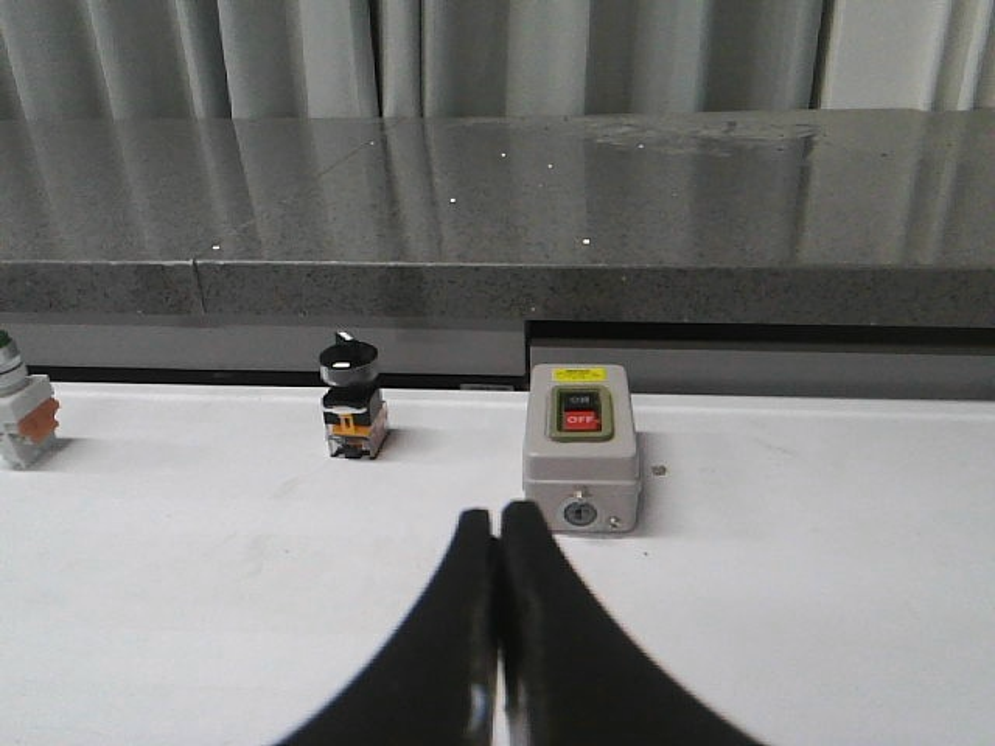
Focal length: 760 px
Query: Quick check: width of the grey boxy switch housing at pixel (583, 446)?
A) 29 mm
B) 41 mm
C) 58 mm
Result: C
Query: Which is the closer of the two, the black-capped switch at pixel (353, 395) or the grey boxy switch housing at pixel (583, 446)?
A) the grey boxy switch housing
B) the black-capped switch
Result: A
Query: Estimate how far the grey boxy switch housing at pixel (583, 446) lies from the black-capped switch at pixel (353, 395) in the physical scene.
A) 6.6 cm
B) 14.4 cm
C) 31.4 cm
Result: B
